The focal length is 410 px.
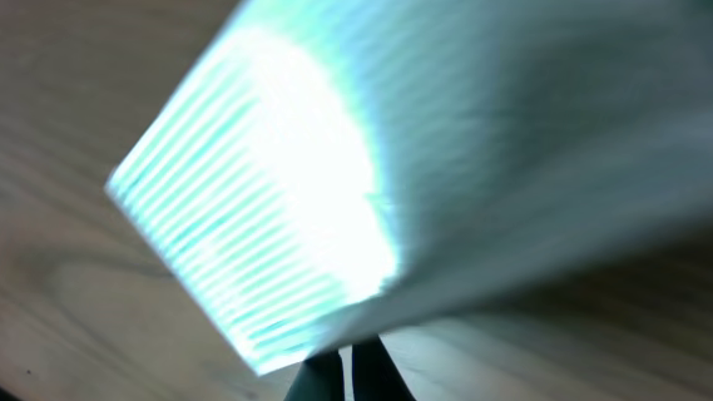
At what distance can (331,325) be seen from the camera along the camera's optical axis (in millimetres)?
108

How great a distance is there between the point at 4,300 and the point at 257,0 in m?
0.222

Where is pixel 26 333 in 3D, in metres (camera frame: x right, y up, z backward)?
(-0.177, -0.072, -0.207)

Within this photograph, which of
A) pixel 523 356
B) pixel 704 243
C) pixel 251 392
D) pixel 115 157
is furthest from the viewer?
pixel 251 392

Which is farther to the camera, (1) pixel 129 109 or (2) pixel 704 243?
(1) pixel 129 109

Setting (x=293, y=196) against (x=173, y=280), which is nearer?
(x=293, y=196)

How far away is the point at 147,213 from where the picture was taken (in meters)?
0.117

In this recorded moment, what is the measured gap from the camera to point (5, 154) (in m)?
0.133

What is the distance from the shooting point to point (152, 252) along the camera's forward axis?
0.125 m

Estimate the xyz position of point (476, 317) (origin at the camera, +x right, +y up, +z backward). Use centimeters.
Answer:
(2.6, -2.5, -8.9)

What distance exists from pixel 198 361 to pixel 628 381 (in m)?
0.130

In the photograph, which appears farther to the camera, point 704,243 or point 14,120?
point 14,120

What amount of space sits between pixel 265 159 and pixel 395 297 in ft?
0.143

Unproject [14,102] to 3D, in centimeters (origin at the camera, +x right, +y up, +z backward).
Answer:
(-10.4, 3.0, -11.7)

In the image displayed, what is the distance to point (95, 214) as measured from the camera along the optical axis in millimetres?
128

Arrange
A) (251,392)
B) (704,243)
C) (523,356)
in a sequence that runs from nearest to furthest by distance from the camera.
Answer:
1. (704,243)
2. (523,356)
3. (251,392)

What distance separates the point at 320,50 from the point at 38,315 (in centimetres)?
20.4

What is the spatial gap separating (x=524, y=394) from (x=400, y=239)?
0.152 feet

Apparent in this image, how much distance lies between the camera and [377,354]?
76 mm

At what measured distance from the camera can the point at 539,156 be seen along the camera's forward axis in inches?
2.77

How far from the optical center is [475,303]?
8.7 cm

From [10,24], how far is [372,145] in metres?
0.103

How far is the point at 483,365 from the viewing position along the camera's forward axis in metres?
0.094
